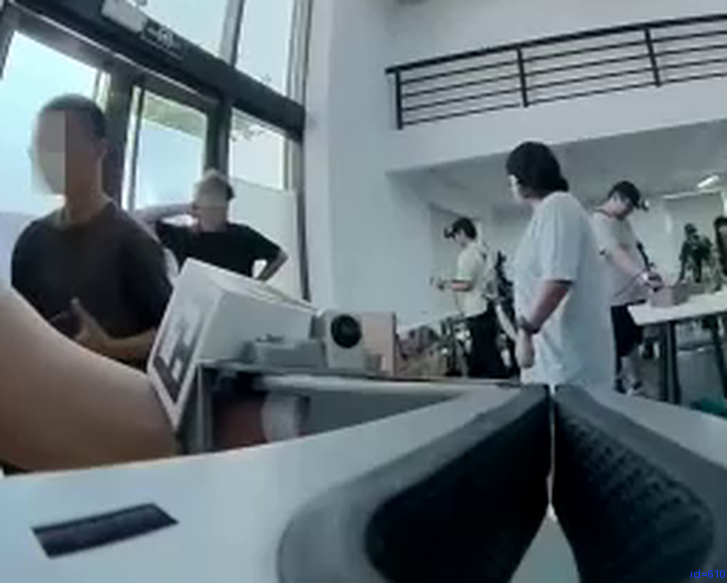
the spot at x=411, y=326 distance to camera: 15.9 feet.
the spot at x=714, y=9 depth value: 8.9 feet.
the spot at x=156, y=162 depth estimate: 9.5 feet.
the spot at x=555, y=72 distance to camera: 12.3 feet.
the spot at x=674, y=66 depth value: 10.1 feet.
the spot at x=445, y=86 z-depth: 14.4 feet.
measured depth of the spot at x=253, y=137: 11.8 feet.
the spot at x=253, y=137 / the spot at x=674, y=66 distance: 13.6 feet.
